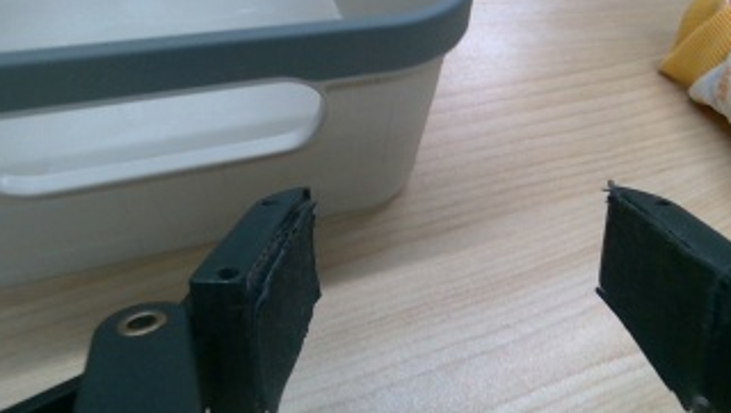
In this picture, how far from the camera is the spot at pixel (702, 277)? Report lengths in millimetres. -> Around 68 millimetres.
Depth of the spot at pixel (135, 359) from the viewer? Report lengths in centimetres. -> I'd say 6.2 centimetres.
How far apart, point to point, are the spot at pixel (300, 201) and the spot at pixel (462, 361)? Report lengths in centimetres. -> Around 9.7 centimetres, point to point.
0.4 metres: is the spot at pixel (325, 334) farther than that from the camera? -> nope
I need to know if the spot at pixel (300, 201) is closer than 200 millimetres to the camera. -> yep
